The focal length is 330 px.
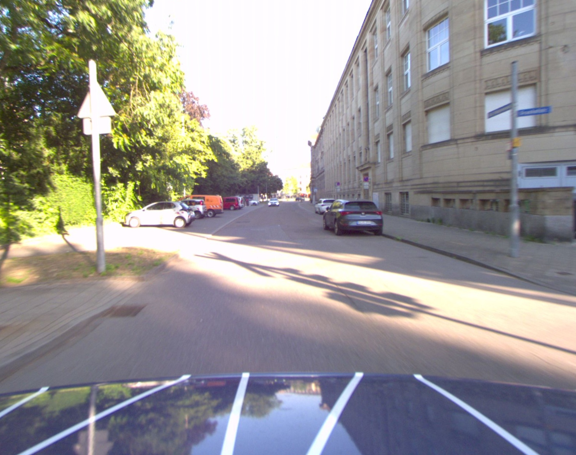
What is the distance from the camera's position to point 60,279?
6489mm

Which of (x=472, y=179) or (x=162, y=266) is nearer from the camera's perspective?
(x=162, y=266)

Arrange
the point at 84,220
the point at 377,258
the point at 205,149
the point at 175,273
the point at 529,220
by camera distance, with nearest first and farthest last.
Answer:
the point at 175,273 → the point at 377,258 → the point at 529,220 → the point at 84,220 → the point at 205,149

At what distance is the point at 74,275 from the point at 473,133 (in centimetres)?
1626

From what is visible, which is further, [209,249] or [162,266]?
[209,249]

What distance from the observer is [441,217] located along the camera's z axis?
1606 centimetres

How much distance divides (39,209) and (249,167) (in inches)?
2531

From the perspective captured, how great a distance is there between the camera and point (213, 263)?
29.1 ft

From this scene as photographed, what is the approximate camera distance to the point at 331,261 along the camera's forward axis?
30.5ft

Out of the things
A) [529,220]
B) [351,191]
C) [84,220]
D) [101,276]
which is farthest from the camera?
[351,191]

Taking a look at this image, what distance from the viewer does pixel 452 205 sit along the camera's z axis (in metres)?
15.6

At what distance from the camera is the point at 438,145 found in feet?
57.8

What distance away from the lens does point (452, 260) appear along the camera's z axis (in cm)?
902

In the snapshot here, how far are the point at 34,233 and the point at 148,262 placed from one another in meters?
7.17

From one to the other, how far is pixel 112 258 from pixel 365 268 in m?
6.82

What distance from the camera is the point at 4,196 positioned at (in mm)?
11207

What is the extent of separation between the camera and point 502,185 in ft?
49.6

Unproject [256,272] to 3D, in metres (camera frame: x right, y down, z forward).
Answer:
(-0.81, 1.05, 8.00)

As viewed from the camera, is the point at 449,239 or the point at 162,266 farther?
the point at 449,239

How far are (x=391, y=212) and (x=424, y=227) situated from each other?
7.76 metres

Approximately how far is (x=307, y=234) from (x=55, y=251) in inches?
405

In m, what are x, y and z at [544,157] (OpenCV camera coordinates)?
(9.85, -2.78, 14.37)

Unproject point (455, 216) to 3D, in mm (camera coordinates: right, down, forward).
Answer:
(6704, -521, 14750)
